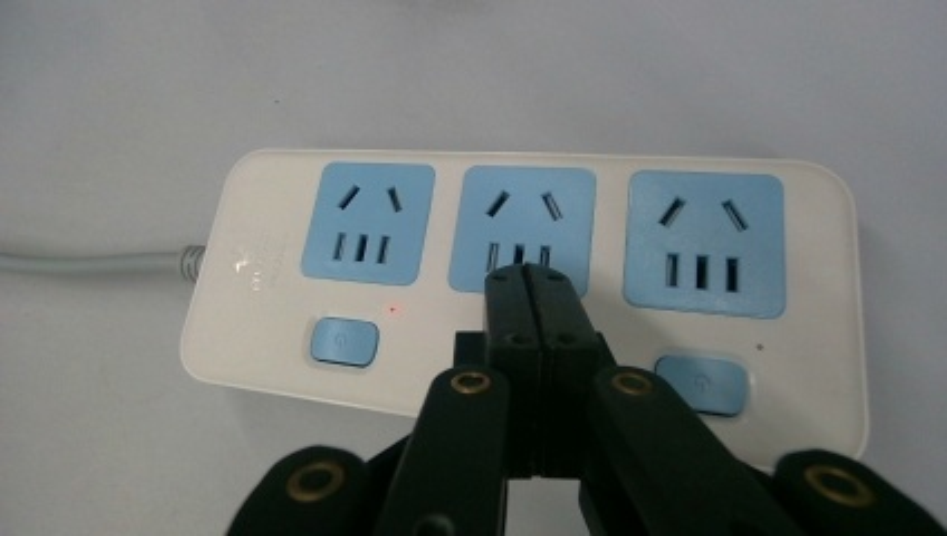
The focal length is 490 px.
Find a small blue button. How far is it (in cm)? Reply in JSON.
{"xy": [342, 345], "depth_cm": 12.2}
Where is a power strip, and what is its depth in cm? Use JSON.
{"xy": [702, 246], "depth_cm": 11.1}
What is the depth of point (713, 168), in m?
0.116
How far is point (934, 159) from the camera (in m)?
0.131
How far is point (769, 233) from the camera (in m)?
0.109
